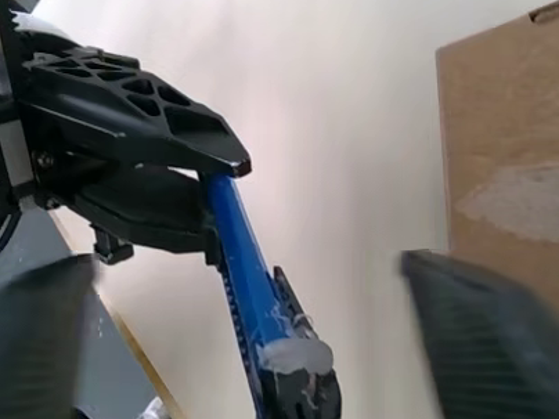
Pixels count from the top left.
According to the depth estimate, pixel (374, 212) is 22.6 cm from the camera.
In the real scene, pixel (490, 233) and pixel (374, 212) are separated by 8.0 cm, point to point.
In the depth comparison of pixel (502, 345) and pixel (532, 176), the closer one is pixel (502, 345).
